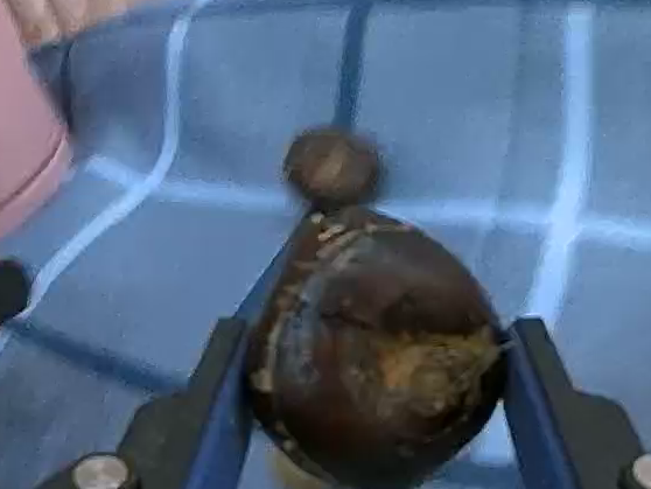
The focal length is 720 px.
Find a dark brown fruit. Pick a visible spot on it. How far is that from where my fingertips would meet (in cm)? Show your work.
Where the fingertips would meet: pixel (379, 355), depth ≈ 12.9 cm
Dark brown fruit: pixel (376, 363), depth ≈ 9.8 cm
Ahead = object depth - fingertip depth = 9.8 - 12.9 = -3.1 cm
Right of the fingertips ≈ -0.1 cm
Down from the fingertips ≈ -0.8 cm
Total distance = √(ahead² + right² + down²) = √((-3.1)² + (-0.1)² + (-0.8)²) = 3.2 cm
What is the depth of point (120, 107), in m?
0.391
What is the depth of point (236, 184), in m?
0.329
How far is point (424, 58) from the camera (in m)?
0.312
